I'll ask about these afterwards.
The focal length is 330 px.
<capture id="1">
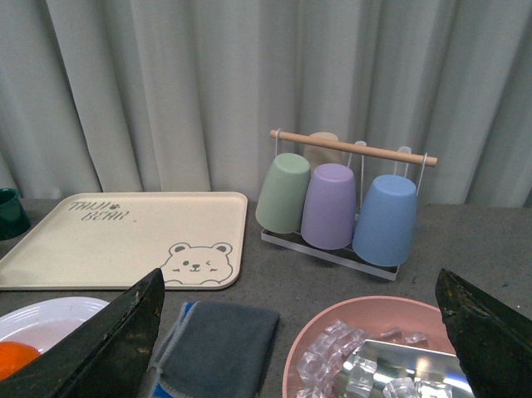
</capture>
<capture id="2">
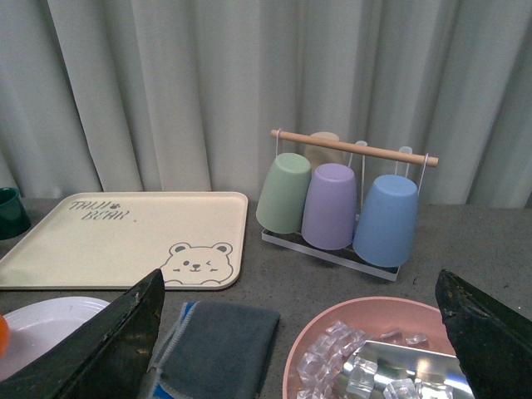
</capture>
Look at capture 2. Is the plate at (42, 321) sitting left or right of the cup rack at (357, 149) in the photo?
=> Left
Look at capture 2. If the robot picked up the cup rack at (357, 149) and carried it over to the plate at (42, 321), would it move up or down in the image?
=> Down
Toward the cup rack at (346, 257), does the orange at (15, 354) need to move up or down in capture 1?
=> Up
